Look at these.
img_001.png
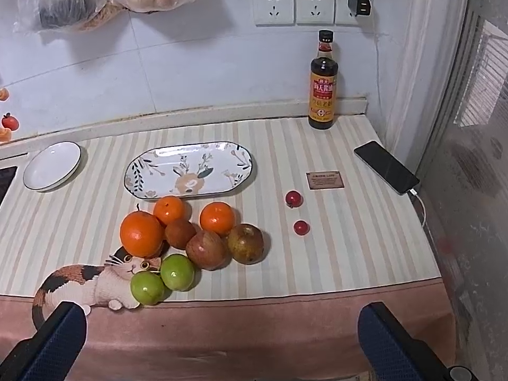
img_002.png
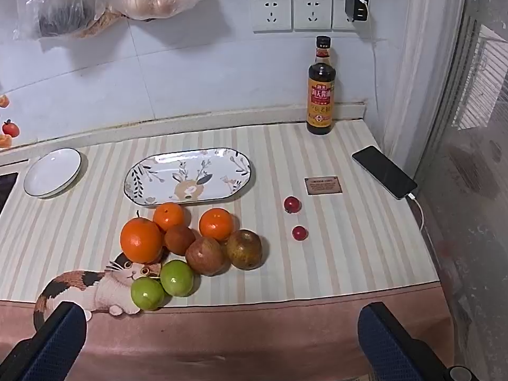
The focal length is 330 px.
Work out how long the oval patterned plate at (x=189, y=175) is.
~0.282 m.

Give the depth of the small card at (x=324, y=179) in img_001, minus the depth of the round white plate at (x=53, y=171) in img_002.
-0.138 m.

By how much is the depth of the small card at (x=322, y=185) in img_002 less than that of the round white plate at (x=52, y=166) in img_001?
0.122 m.

